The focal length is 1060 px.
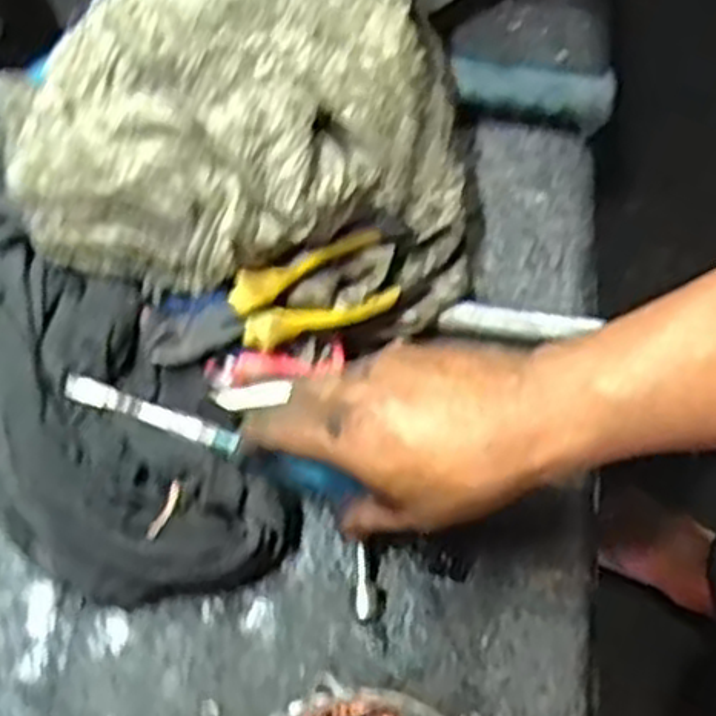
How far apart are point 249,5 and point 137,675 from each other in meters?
0.374

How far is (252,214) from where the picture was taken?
1.870 ft

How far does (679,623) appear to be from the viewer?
140.2cm

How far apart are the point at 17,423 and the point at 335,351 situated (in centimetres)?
17.5

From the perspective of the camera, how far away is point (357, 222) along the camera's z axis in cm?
59.4

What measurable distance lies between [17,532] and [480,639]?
25.7 centimetres

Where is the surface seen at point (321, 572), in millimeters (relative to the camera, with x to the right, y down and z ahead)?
(-20, 121, 609)

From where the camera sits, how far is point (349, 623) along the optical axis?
60.0cm

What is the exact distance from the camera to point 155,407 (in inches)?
23.21

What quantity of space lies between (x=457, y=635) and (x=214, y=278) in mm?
240

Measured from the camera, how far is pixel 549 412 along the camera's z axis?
465mm

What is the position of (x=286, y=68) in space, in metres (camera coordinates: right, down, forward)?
(-0.040, -0.163, 0.595)

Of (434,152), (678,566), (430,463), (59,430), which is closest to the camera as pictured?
(430,463)

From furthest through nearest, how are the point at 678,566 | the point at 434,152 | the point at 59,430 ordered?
the point at 678,566, the point at 434,152, the point at 59,430

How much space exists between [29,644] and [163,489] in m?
0.120

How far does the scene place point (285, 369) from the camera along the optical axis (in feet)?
1.976

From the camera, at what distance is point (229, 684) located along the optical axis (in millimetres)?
587

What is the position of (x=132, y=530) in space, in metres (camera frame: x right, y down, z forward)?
(-0.116, 0.089, 0.558)

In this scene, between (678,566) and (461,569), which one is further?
(678,566)

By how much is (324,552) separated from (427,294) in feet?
0.529

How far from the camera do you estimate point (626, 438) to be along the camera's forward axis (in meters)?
0.453

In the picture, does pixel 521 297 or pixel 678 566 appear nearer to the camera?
pixel 521 297
